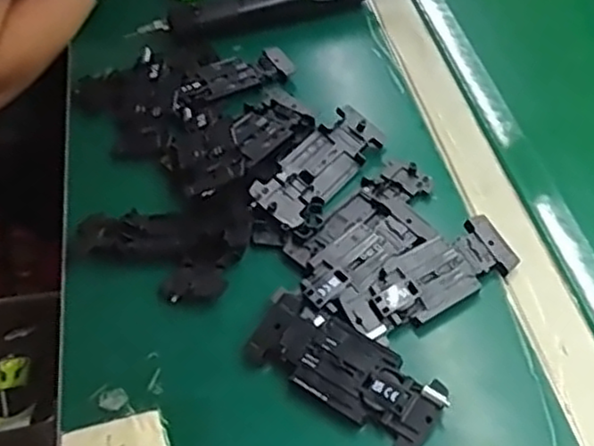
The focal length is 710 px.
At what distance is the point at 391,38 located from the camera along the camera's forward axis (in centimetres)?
68.5

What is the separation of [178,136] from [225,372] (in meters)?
0.217

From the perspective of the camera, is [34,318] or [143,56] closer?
[143,56]

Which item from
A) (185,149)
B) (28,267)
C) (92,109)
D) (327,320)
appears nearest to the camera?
(327,320)

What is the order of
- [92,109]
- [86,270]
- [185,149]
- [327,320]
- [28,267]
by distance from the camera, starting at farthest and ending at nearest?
[28,267], [92,109], [185,149], [86,270], [327,320]

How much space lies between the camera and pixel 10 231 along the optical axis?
95.8cm

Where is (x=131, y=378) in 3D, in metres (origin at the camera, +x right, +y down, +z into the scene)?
(-0.103, 0.098, 0.460)

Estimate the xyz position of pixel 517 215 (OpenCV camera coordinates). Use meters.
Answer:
(0.166, -0.006, 0.521)

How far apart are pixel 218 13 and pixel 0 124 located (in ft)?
0.833

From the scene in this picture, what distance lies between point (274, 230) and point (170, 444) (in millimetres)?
163

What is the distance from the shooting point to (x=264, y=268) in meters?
0.508

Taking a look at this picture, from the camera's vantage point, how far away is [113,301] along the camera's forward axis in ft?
1.647

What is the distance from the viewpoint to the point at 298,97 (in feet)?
1.997

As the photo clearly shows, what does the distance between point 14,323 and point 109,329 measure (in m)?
0.321

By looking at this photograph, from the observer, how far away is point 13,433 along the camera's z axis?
2.223 ft

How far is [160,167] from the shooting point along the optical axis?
572mm

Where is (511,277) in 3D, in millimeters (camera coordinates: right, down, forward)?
(151, 39, 486)

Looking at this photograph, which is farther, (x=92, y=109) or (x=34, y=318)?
(x=34, y=318)

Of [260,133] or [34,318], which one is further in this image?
[34,318]

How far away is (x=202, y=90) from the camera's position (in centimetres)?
62.5

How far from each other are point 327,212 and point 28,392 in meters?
0.359

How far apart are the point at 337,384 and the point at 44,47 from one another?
454 mm

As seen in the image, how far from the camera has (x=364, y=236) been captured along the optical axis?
1.665 feet
